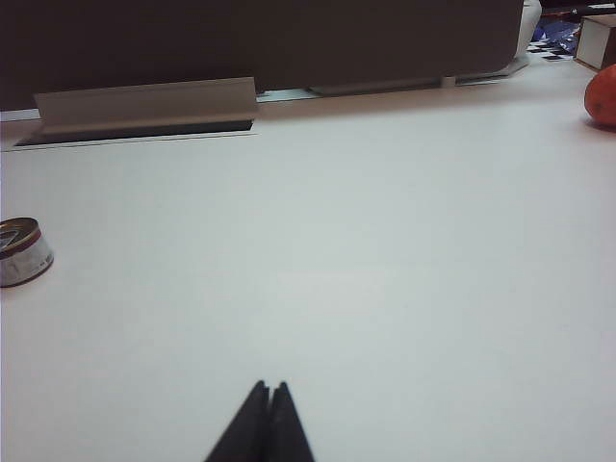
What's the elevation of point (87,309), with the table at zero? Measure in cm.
Its height is 0.0 cm.
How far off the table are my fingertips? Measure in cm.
The drop is 14.0 cm.
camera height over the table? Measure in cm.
The camera is at 22.2 cm.
